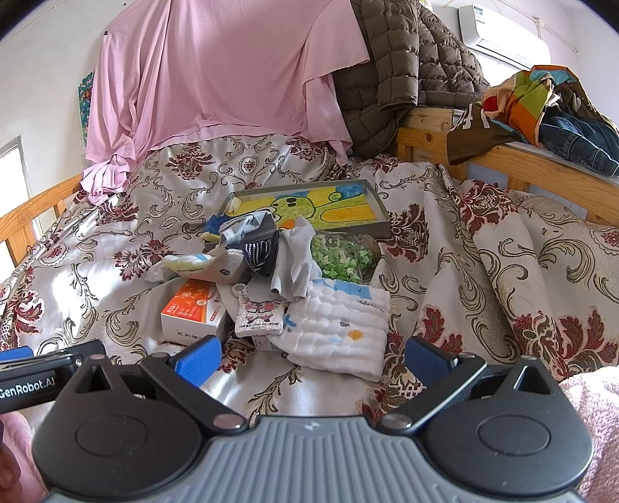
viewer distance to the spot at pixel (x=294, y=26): 91.2 cm
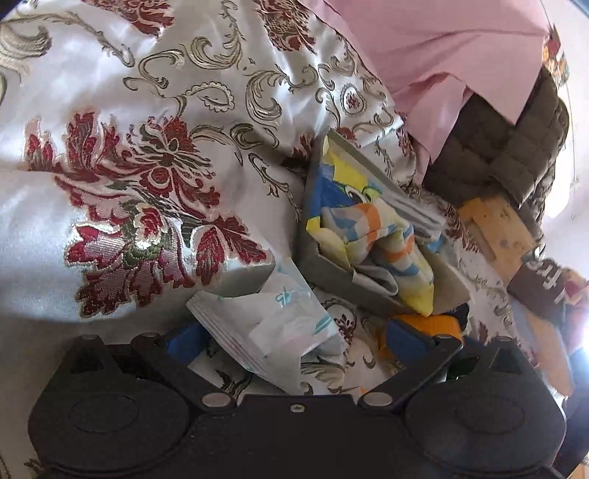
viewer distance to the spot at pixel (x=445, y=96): 56.1 cm
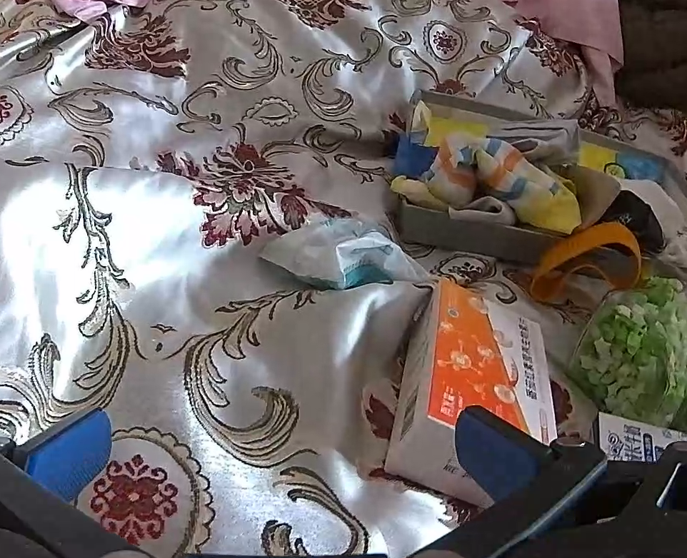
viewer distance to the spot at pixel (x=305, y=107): 55.7 cm
